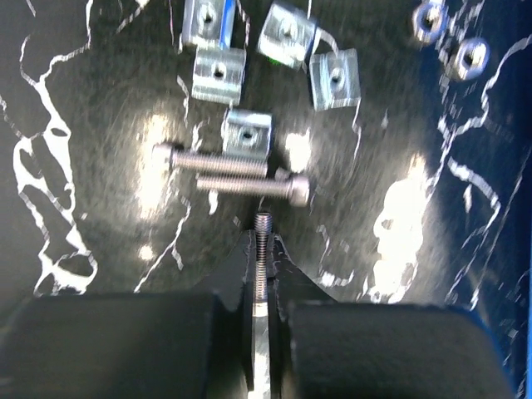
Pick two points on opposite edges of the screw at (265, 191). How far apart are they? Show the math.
True size: about 4.0 cm
Edge pixels: (219, 191), (308, 191)
Size in pixels = 308 - 219 = 89 px
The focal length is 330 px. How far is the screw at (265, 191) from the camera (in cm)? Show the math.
Distance = focal length * true size / size in pixels = 330 * 4.0 / 89 = 14.8 cm
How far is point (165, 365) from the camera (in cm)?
3.0
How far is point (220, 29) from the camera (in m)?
0.125
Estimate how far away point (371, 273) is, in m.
0.161
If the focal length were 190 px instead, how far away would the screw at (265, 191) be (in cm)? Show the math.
Distance = focal length * true size / size in pixels = 190 * 4.0 / 89 = 8.5 cm
